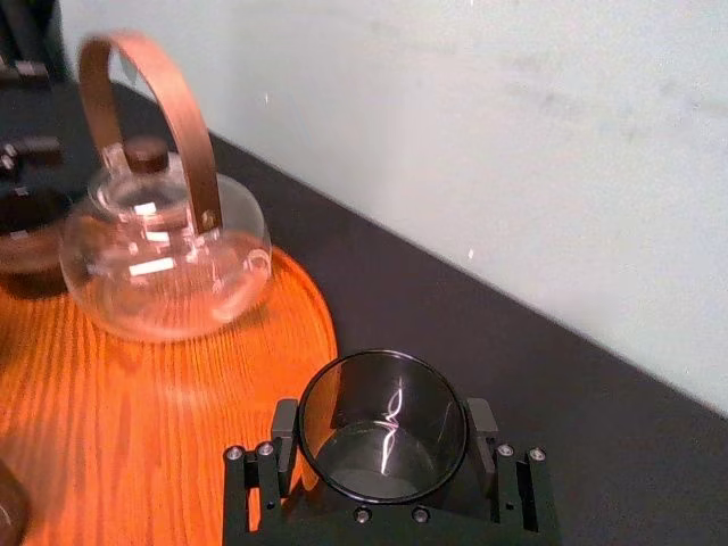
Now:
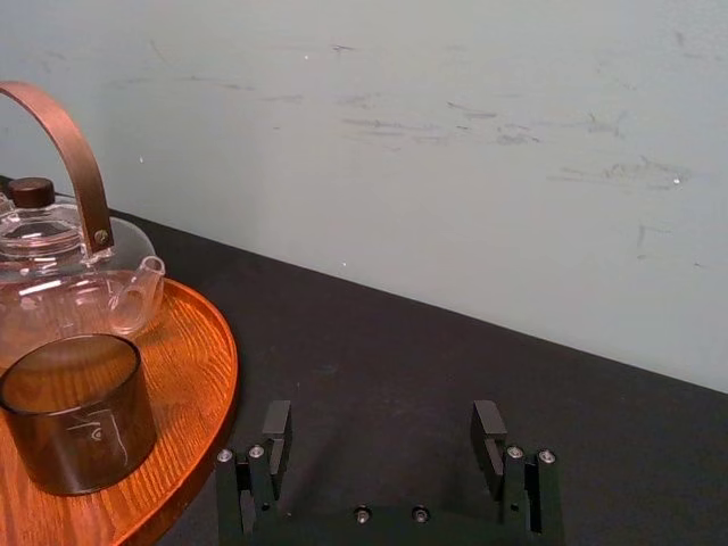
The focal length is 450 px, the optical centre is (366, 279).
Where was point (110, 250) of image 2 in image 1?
[218, 231]
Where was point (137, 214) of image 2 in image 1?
[256, 154]
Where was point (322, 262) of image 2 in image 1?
[445, 246]
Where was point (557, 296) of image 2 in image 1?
out of view
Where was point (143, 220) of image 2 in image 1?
[261, 163]
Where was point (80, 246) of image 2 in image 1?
[188, 224]
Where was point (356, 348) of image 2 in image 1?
[470, 371]
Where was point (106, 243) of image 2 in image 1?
[214, 226]
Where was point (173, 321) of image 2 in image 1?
[276, 299]
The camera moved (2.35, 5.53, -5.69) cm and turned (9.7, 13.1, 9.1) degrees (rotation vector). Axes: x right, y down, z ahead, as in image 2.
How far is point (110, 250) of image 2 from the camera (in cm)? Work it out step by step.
Match in image 1: (218, 231)
Lens distortion: small
Corrected for the turn = (218, 231) rotated by (-9.7, -13.1, -9.1) degrees = (92, 342)
Parallax in y = 342 - 250 = 92 px
Pixels from centre = 342 - 279 = 63 px
Depth = (focal length · move down - pixels from centre · move ahead) / parallax = (450 · 5.53 - 63 · (-5.69)) / 92 = (2488.5 - (-358.47)) / 92 = 2846.97 / 92 = 30.9 cm
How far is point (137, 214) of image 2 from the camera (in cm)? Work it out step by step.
Match in image 1: (256, 154)
Lens distortion: small
Corrected for the turn = (256, 154) rotated by (-9.7, -13.1, -9.1) degrees = (130, 254)
Parallax in y = 254 - 214 = 40 px
Pixels from centre = 254 - 279 = -25 px
Depth = (focal length · move down - pixels from centre · move ahead) / parallax = (450 · 5.53 - (-25) · (-5.69)) / 40 = (2488.5 - 142.25) / 40 = 2346.25 / 40 = 58.7 cm
